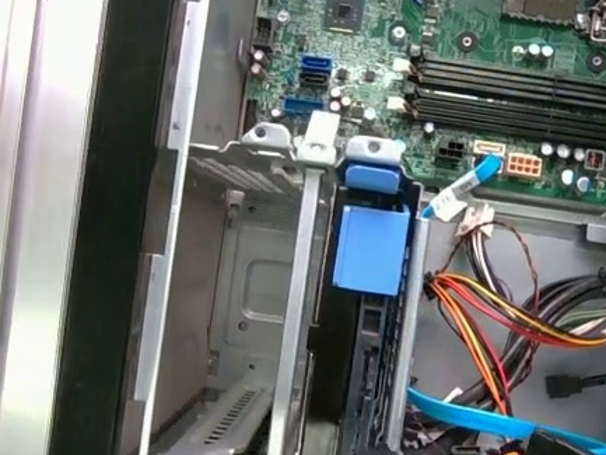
Question: How far is the disk at (364, 339) from where the picture was taken?
Answer: About 17.8 cm.

Question: Not the pixel distance, the real one: how far is the disk at (364, 339) from pixel (309, 111)?
Answer: About 17.2 cm.

Question: Please report how much more distance separates the camera from pixel (198, 167) than from pixel (309, 366).
Answer: About 7.0 cm.

Question: Tell me how far into the scene pixel (475, 55) sits, measured from the camera.
Answer: About 31.2 cm.

